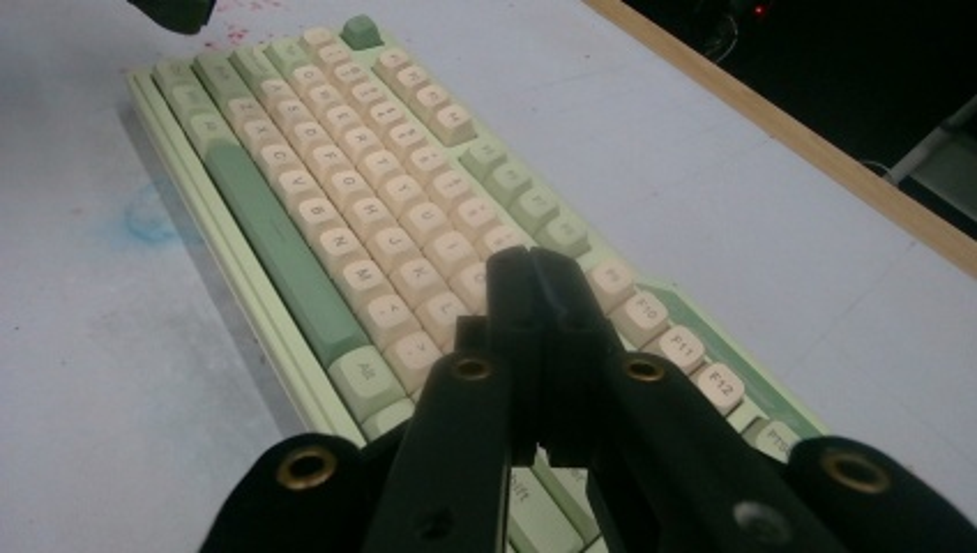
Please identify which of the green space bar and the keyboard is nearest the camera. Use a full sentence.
Depth-wise, of the green space bar and the keyboard, the nearer is the green space bar.

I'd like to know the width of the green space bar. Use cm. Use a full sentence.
For the green space bar, the width is 1.6 centimetres.

